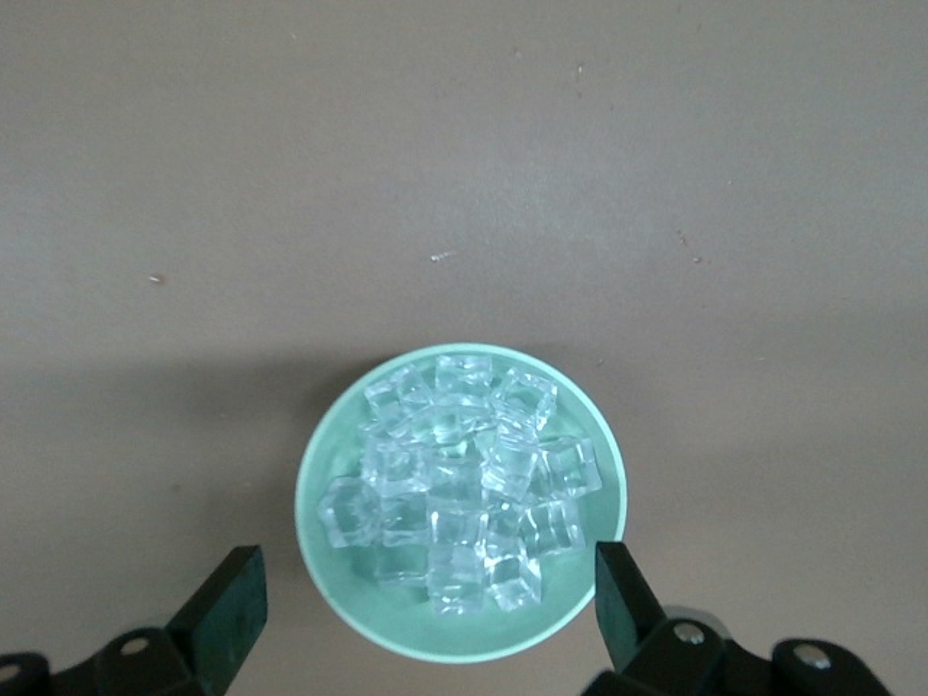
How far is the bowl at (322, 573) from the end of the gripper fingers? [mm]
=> Approximately 85 millimetres.
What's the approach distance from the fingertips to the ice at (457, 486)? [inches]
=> Approximately 3.2 inches.
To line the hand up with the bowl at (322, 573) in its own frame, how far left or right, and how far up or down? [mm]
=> Left: 47 millimetres / down: 38 millimetres.
